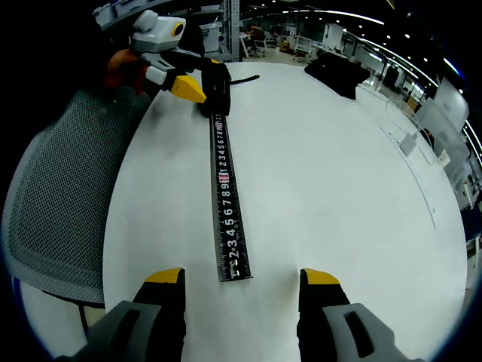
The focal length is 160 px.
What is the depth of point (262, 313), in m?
0.110
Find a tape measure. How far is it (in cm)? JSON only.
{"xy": [233, 260], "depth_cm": 12.5}
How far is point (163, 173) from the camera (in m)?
0.181
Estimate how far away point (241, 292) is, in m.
0.119
